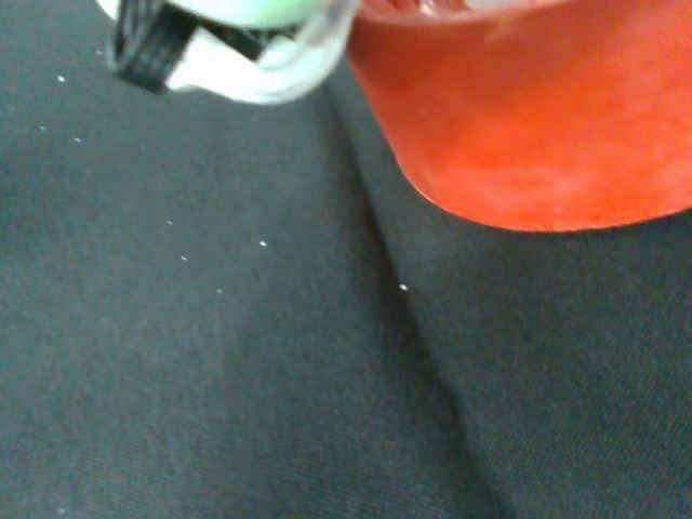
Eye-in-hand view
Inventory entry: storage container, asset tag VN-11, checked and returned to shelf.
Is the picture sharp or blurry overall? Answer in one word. Blurry
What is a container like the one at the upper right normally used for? An open container like that is normally used for holding things.
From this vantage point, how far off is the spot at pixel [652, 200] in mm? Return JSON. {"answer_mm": 123}
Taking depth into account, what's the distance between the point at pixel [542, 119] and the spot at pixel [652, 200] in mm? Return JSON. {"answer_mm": 30}
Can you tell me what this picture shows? A smooth red-orange container and part of a white, green and black object sit at the top of the view, over a dark fabric surface with a fold and a few small white specks.
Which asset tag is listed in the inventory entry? The asset tag listed is VN-11.
